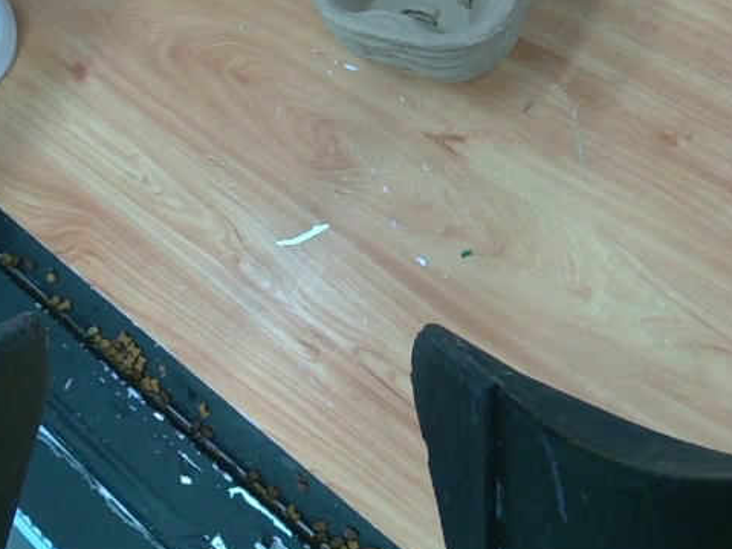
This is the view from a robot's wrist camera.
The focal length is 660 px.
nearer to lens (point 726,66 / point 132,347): Point 726,66
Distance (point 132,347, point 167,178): 12 centimeters
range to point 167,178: 42 centimeters
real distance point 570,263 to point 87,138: 32 centimeters
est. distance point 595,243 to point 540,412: 29 centimeters
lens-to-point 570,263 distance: 37 centimeters
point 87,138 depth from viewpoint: 43 centimeters
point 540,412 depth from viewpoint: 10 centimeters
